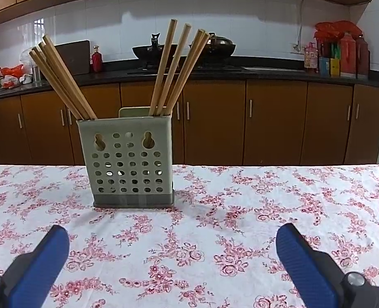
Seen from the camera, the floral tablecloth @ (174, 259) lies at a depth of 26.9 centimeters.
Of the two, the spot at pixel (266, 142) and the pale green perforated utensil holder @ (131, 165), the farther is the spot at pixel (266, 142).
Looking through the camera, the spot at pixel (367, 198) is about 37.1 centimeters away.
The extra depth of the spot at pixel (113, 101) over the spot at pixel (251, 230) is 112.8 centimeters.
